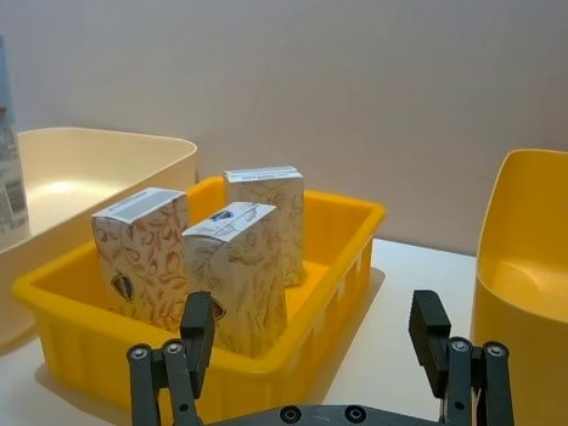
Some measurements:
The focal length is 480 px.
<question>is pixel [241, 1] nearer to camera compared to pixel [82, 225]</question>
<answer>no</answer>
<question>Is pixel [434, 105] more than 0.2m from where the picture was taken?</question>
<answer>yes</answer>
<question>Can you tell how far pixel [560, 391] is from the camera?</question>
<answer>0.196m</answer>
